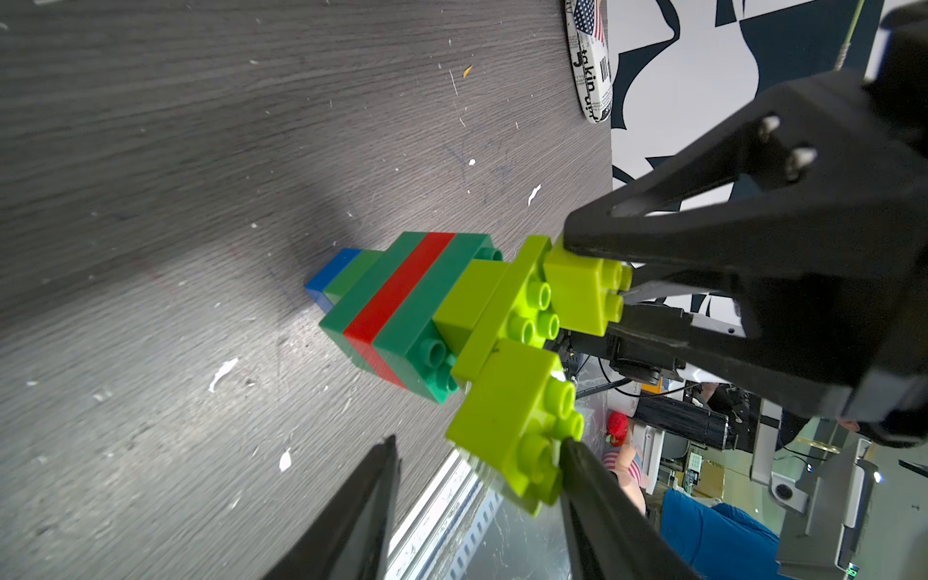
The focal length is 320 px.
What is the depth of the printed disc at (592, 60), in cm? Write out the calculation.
Physical size ≈ 4.5 cm
Opposite edges: (570, 62), (608, 59)
Size in pixels = √((608 − 570)² + (62 − 59)²) = 38 px
Distance from the camera = focal length × physical size ÷ size in pixels = 320 × 4.5 ÷ 38 = 37.9 cm
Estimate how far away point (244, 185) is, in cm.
14.8
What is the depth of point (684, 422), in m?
0.66
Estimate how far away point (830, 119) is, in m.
0.09
